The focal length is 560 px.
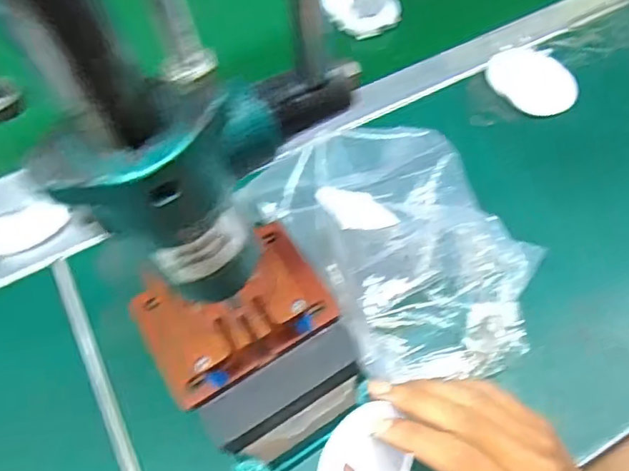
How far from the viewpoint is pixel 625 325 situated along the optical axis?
1.349 feet

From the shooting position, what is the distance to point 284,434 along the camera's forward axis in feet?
1.216

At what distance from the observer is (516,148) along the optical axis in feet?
1.646

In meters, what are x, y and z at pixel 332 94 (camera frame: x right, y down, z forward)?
(0.009, -0.062, 0.251)

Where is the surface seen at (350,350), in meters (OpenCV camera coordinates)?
(0.026, 0.079, 0.380)

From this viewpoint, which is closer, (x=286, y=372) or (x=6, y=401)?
(x=286, y=372)

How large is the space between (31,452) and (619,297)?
47.9 cm

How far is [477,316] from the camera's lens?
1.318 ft

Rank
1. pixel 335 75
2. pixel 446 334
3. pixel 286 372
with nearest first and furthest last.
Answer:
pixel 335 75 → pixel 286 372 → pixel 446 334

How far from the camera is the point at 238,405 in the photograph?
14.29 inches

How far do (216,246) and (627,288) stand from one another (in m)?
0.352

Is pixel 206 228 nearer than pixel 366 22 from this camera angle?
Yes

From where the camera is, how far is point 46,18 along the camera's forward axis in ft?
0.491

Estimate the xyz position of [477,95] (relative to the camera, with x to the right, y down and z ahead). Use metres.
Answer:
(0.159, -0.136, 0.532)

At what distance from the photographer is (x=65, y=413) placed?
49.2 centimetres

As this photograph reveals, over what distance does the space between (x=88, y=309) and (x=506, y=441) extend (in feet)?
1.104

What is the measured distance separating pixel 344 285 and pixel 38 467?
0.283 m

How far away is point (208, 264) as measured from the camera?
0.235 metres

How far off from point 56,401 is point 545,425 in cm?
39.1

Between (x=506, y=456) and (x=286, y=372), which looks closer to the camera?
(x=506, y=456)

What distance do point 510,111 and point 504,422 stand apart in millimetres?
333

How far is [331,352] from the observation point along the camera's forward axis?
38.0 cm

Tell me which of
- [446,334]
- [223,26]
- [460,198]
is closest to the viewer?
[223,26]
